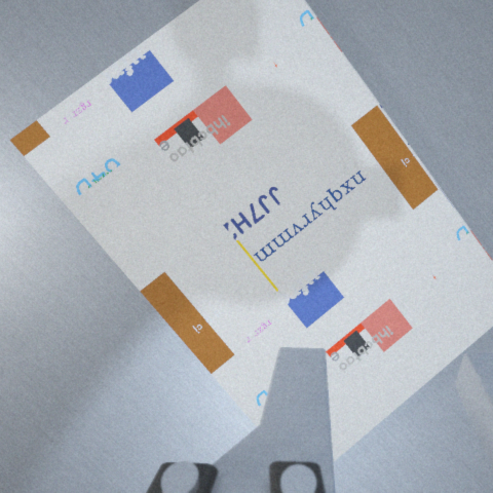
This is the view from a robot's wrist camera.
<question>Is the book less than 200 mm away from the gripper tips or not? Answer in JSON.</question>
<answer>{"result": true}</answer>
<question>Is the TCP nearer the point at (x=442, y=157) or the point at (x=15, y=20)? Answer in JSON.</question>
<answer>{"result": "point at (x=442, y=157)"}</answer>
